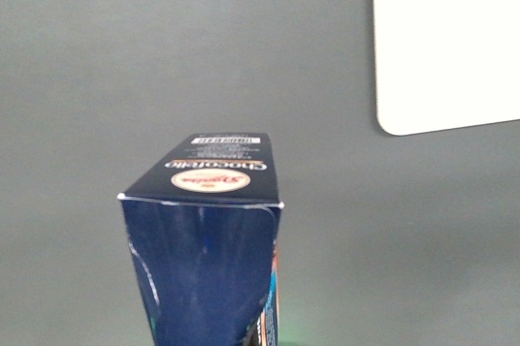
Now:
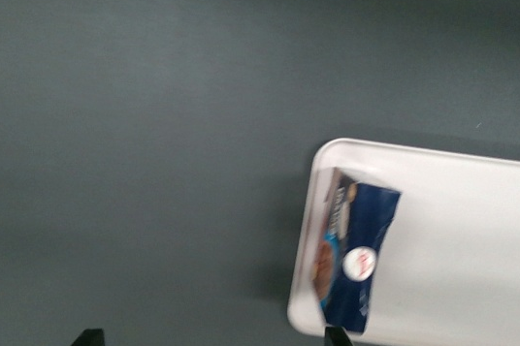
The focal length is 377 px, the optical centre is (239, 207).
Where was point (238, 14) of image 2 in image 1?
out of view
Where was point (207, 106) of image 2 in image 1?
out of view
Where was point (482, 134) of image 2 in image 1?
out of view
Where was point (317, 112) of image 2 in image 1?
out of view
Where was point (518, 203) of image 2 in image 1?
out of view
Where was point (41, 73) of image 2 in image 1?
out of view
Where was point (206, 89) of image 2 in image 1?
out of view
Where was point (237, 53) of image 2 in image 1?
out of view
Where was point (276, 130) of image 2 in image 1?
out of view
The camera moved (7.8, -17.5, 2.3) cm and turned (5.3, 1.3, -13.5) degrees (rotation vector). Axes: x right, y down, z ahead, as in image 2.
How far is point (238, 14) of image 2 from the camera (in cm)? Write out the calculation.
In image 1: out of view, so can't triangulate
Estimated depth ≈ 41.7 cm
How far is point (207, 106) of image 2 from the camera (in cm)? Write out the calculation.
In image 1: out of view, so can't triangulate
Estimated depth ≈ 44.5 cm
